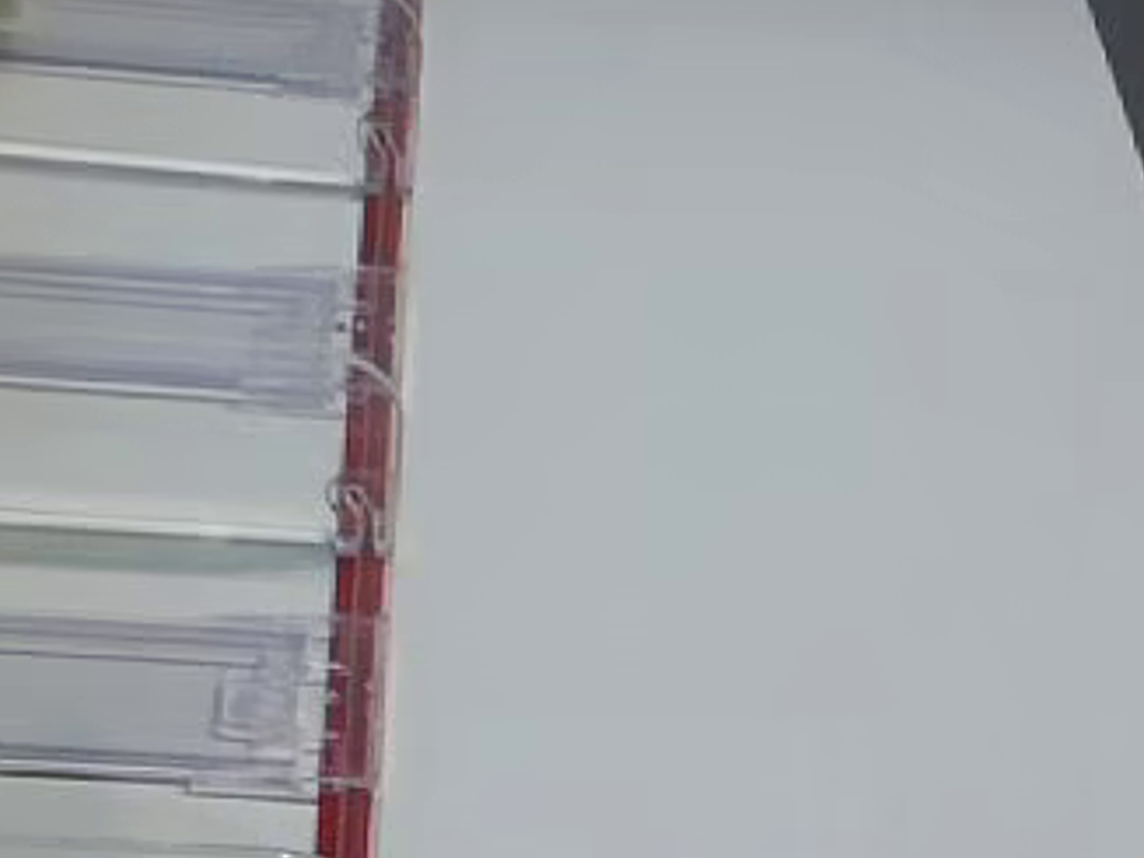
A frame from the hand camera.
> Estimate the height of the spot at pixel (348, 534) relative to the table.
It's 0.00m up.
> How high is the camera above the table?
The camera is at 0.29m.
